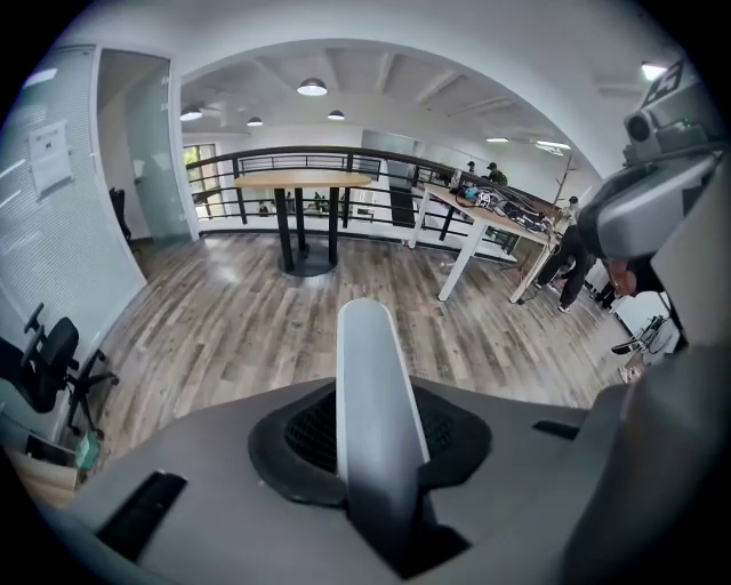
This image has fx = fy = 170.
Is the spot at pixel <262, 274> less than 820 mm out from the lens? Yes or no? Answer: No
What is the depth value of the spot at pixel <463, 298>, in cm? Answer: Roughly 143.7 cm
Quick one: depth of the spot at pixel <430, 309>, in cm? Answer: Roughly 128.4 cm
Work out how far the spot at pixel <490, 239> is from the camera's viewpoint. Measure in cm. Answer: Roughly 252.0 cm
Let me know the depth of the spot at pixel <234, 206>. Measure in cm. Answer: Roughly 214.9 cm
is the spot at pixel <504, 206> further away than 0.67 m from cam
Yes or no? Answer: Yes
